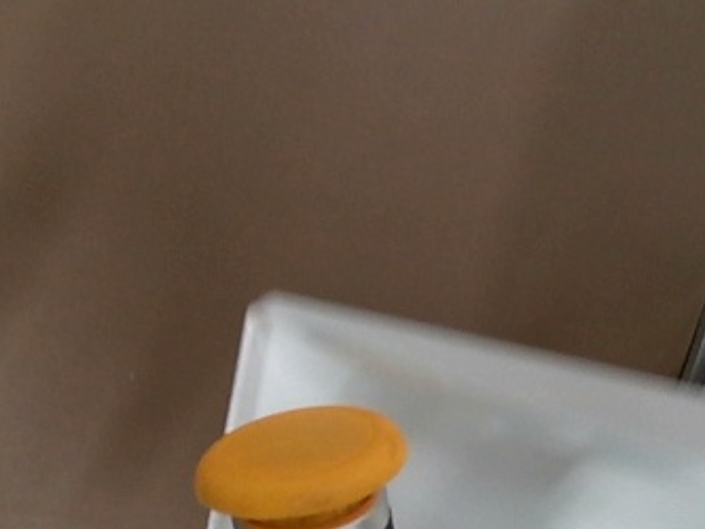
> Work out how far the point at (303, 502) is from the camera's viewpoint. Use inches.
5.4
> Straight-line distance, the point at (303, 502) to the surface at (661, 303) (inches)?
12.1
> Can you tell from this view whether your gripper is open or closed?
No, I can't tell from here.
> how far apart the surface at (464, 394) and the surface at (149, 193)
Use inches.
9.7
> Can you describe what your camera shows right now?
I see a plain brown surface with part of a white, tray-like container at the lower right. Near the bottom edge is an object with a smooth, rounded orange top, and a small dark thing is cut off at the right edge.
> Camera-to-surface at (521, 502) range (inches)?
8.3
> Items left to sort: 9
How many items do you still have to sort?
9 items
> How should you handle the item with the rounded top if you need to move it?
I'd grip it gently from the sides and lift it slowly, since I can't see all of it.
